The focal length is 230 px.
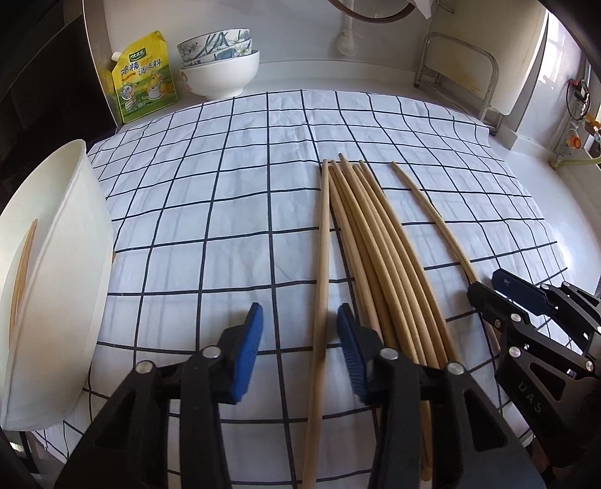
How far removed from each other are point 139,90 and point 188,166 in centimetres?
30.8

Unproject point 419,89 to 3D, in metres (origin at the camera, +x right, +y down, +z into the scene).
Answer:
(0.286, -0.391, 0.396)

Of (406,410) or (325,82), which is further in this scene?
(325,82)

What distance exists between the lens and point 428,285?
132 millimetres

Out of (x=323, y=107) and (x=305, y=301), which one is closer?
(x=305, y=301)

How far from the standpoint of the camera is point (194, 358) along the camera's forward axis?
7.0 centimetres

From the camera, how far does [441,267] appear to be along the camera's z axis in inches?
5.66

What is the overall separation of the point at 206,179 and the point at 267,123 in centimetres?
11.1

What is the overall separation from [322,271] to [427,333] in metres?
0.075

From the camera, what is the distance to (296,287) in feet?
0.443

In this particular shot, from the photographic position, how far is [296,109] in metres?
0.257

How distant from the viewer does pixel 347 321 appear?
99mm

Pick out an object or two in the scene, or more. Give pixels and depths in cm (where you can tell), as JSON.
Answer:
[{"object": "white container", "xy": [56, 263]}, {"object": "yellow pouch", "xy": [147, 79]}, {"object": "checked cloth", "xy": [233, 196], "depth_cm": 17.7}]

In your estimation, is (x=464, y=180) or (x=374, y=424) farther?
(x=464, y=180)

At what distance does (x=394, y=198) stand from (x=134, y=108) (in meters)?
0.485

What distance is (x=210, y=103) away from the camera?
26.1 cm

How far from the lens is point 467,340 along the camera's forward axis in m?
0.114

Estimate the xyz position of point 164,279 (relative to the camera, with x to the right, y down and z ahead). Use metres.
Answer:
(-0.093, 0.019, 0.137)
